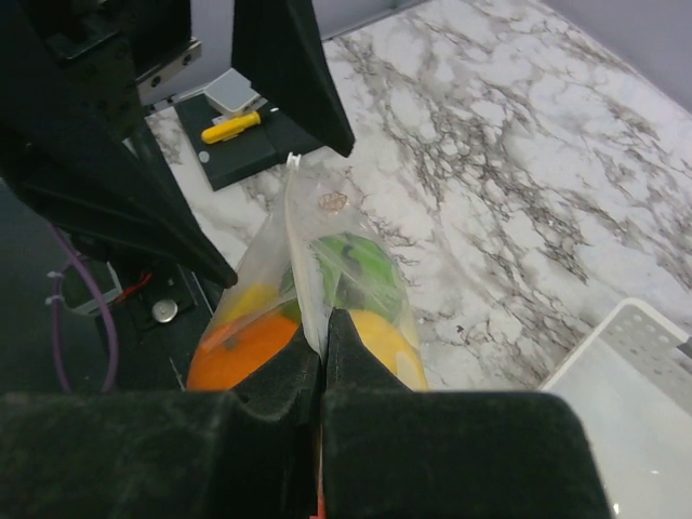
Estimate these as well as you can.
> Which is farther from the spot the photo was taken from, point [537, 122] or point [63, 382]?
Point [537, 122]
> Which is farther from the spot the photo was taken from, point [597, 261] or point [570, 402]?
Point [597, 261]
> Which is farther from the spot the photo was taken from, point [240, 79] or point [567, 294]?
Point [240, 79]
> Depth reading at point [438, 204] in centimetres? No need to be exact.
57 centimeters
> What's the distance between point [63, 382] and point [537, 122] in centimetres? No need to be exact.
71 centimeters
> Tell me how far it is between point [567, 294] and point [240, 79]. Give it in centimetres. No need to be exact.
53 centimeters
> Checking: how far is point [438, 204] from point [597, 261] in centimetres? No need to be exact.
21 centimeters
